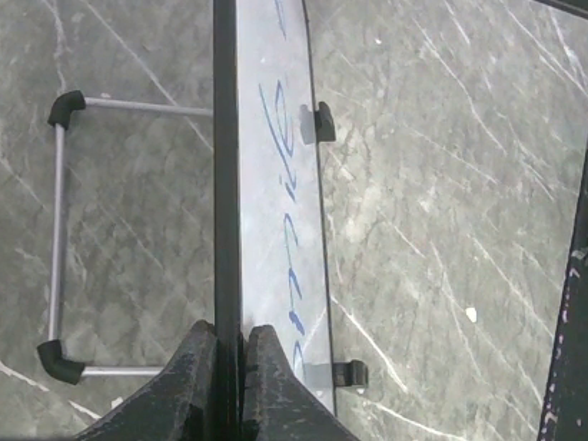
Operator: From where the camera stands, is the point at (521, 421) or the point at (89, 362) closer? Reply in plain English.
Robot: Of the point at (521, 421) and the point at (89, 362), nearest the camera position is the point at (89, 362).
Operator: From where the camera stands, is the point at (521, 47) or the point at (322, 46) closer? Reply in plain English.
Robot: Of the point at (521, 47) and the point at (322, 46), nearest the camera position is the point at (322, 46).
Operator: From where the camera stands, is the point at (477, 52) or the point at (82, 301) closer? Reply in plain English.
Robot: Of the point at (477, 52) and the point at (82, 301), nearest the camera position is the point at (82, 301).
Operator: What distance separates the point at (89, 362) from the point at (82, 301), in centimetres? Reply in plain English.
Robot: The point at (82, 301) lies at a distance from the point at (89, 362) of about 3.2 cm.
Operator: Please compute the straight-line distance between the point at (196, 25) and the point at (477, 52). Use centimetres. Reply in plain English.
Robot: A string stretched from the point at (196, 25) to the point at (477, 52) would measure 25.2 cm.
